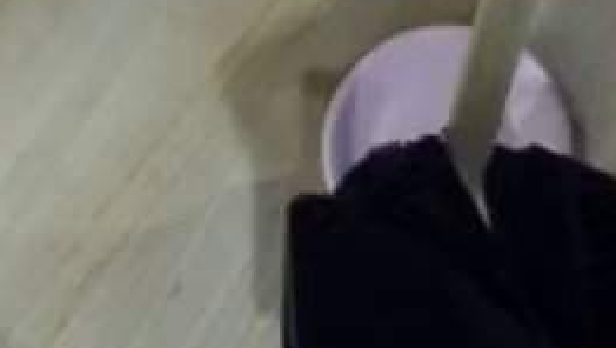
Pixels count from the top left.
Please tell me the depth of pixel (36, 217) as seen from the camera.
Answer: 28.6 cm
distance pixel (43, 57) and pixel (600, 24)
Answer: 18.4 cm
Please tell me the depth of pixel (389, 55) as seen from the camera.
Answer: 27.1 cm
